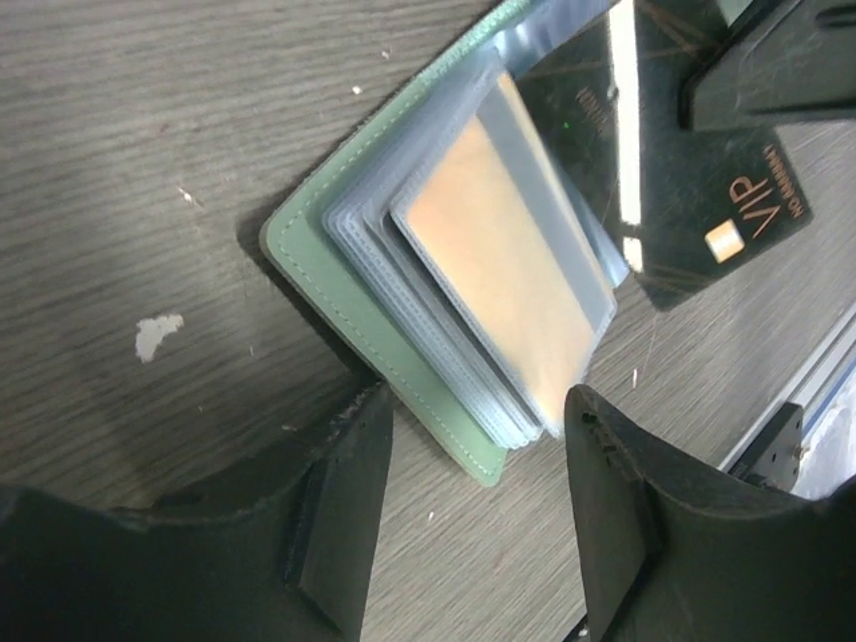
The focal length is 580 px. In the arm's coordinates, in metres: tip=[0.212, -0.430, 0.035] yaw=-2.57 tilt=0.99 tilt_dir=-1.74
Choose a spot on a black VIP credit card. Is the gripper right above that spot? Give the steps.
Black VIP credit card: pixel (694, 197)
Where the gripper would land: (463, 390)
Error right in the image ≈ 0.061 m
Error up in the image ≈ 0.050 m
Image right, in the arm's axes = (cos(yaw), sin(yaw)) = (cos(-2.57), sin(-2.57)) = (-0.841, -0.541)
Image up, in the arm's axes = (-sin(yaw), cos(yaw)) = (0.541, -0.841)
Move = error right · image right + error up · image up = 0.061 · (-0.841, -0.541) + 0.050 · (0.541, -0.841) = (-0.024, -0.075) m
New position = tip + move = (0.212, -0.430) + (-0.024, -0.075) = (0.188, -0.505) m
Length of the move = √((-0.024)² + (-0.075)²) = 0.079 m
Lined up (within 0.02 m)? 0.079 ≥ 0.02, so no
